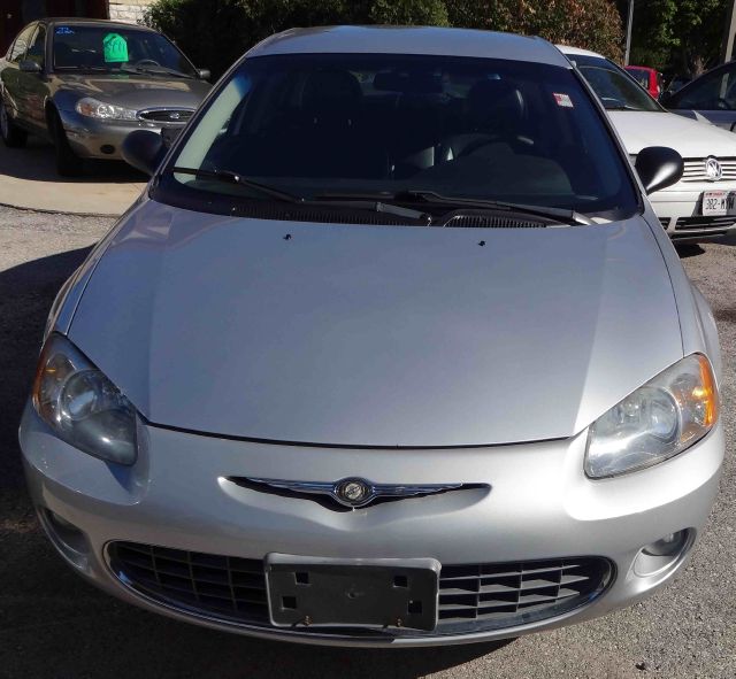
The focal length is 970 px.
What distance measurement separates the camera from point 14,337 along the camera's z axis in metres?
4.82

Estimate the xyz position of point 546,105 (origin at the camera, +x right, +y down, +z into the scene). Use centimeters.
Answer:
(68, -89, 369)

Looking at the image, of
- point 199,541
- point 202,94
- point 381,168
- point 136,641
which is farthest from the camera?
point 202,94

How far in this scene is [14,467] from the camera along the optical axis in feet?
11.5

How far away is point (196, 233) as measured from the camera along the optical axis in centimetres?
294

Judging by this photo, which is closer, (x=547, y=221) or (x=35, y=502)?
(x=35, y=502)

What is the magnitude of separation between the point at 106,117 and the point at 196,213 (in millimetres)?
5824

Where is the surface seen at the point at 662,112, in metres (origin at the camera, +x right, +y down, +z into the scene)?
(2.25, -1.74, 7.43)

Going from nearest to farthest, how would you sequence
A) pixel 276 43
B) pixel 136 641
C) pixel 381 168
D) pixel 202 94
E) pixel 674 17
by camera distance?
pixel 136 641, pixel 381 168, pixel 276 43, pixel 202 94, pixel 674 17

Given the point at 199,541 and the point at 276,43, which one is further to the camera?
the point at 276,43

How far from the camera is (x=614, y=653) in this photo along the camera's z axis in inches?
102

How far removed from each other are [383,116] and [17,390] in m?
1.95

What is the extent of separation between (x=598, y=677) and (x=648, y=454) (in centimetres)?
65

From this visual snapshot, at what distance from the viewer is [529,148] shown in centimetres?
351

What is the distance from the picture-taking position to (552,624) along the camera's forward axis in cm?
221

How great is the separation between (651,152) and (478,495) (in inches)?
93.8

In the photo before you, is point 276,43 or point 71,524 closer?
point 71,524

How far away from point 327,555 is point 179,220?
54.8 inches

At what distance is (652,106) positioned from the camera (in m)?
7.55

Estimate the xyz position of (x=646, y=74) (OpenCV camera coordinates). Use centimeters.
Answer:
(568, -541, 1980)

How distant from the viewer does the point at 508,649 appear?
8.55 ft

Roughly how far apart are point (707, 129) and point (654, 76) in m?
14.1

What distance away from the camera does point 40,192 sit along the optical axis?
8398 millimetres
